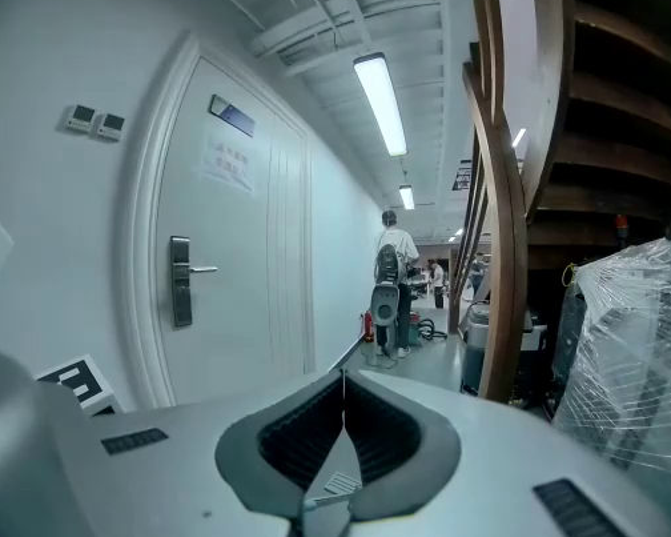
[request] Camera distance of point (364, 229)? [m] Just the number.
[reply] 3.16
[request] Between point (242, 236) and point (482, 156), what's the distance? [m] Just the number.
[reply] 1.65
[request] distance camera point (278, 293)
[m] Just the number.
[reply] 1.37
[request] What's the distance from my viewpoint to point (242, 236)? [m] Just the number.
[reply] 1.09
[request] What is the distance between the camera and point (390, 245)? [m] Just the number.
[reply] 2.35
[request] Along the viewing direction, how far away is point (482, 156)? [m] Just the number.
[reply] 1.09
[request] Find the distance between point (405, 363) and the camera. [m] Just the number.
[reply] 2.32
